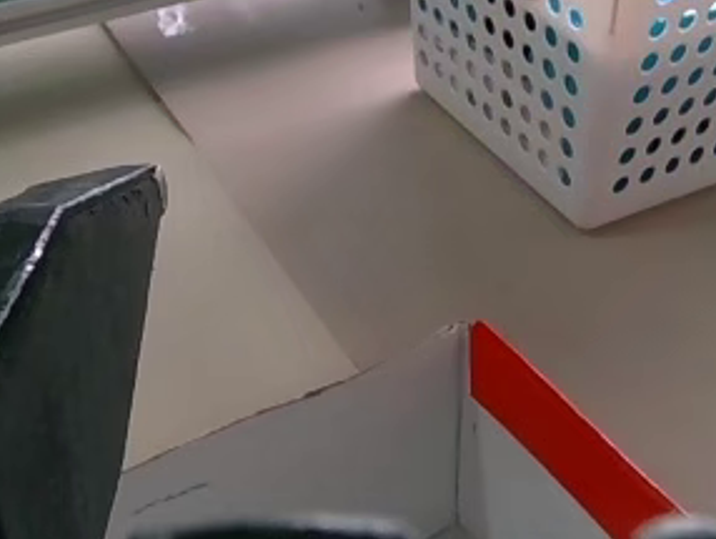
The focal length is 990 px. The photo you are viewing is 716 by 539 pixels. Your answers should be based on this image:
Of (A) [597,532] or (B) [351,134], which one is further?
(B) [351,134]

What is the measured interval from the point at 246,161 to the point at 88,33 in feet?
0.554

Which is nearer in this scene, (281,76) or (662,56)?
(662,56)

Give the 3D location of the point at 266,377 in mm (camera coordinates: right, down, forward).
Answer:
(-31, 36, 345)

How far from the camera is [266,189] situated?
0.425m

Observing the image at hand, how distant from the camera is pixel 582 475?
0.762 ft

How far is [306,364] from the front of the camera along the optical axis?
0.347 m

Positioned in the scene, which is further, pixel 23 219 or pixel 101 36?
pixel 101 36

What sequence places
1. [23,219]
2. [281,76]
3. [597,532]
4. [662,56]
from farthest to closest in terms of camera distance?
[281,76]
[662,56]
[597,532]
[23,219]

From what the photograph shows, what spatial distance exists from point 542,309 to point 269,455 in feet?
0.507

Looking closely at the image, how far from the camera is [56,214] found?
78mm

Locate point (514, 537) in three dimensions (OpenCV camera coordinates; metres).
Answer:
(0.042, 0.070, 0.268)

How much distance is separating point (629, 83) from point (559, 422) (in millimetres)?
170

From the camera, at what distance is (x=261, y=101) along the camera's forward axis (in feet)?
1.582

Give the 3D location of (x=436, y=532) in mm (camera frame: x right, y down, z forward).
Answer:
(23, 75, 294)

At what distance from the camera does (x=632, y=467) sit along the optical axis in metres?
0.217

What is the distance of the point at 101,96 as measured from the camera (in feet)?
1.622

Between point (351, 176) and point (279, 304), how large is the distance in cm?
8.2

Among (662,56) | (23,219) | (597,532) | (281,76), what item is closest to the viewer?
(23,219)

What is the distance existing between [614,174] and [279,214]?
0.137m

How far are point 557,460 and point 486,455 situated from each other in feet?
0.102

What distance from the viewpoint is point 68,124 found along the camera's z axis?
0.474 metres

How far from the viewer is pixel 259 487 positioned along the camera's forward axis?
24.0 centimetres
